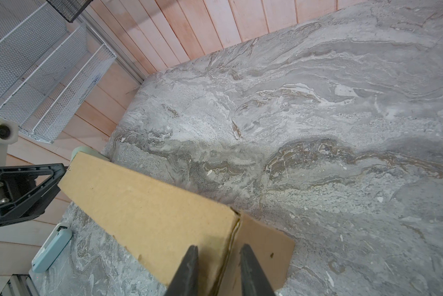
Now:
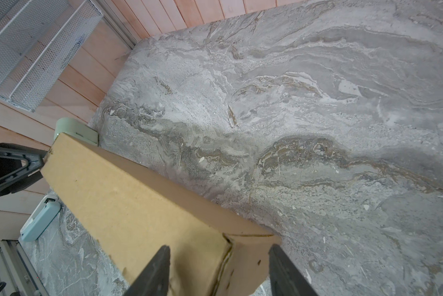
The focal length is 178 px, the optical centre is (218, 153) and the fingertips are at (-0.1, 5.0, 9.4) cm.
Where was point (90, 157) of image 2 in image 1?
[105, 166]
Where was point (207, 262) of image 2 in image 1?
[217, 234]
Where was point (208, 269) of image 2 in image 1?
[219, 240]
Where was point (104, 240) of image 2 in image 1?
[120, 233]
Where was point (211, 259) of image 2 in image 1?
[221, 231]
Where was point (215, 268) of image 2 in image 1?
[225, 238]
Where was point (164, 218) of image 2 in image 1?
[175, 204]
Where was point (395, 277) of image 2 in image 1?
[424, 269]
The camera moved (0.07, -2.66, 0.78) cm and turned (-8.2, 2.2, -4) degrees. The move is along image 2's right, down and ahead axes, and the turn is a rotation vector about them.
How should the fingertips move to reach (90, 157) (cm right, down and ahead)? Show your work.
Same point in image 1: (105, 166)
Lens distortion: small
Corrected for the turn = (105, 166) rotated by (8.2, -2.2, 4) degrees = (95, 132)
Shift in y = 132 - 157 = -25 px
Pixels from centre = 132 - 153 = -21 px
Depth = (focal length * move down - pixels from centre * move ahead) / shift = (178 * (-2.66) - (-21) * 0.78) / (-25) = (-473.48 - (-16.38)) / (-25) = -457.1 / (-25) = 18.3 cm
Right of the camera = (x - centre x) * depth / focal length = (90 - 218) * 18.3 / 178 = -13.2 cm
Down from the camera = (y - centre y) * depth / focal length = (157 - 153) * 18.3 / 178 = 0.4 cm
From the fingertips = (right, down, depth) - fingertips = (-13.2, 0.4, 18.3) - (-0.1, 5.0, 9.4) = (-13.1, -4.6, 8.9) cm
Between the fingers? no
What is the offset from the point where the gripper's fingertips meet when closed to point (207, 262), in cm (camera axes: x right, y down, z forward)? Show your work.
Same point in image 1: (217, 234)
Lens distortion: small
Corrected for the turn = (217, 234) rotated by (8.2, -2.2, 4) degrees = (206, 205)
Shift in y = 205 - 262 = -57 px
Pixels from centre = 205 - 153 = 52 px
Depth = (focal length * move down - pixels from centre * move ahead) / shift = (178 * (-2.66) - 52 * 0.78) / (-57) = (-473.48 - 40.56) / (-57) = -514.04 / (-57) = 9.0 cm
Right of the camera ~ -0.6 cm
Down from the camera ~ 5.2 cm
From the fingertips = (right, down, depth) - fingertips = (-0.6, 5.2, 9.0) - (-0.1, 5.0, 9.4) = (-0.5, 0.2, -0.4) cm
Between the fingers? yes
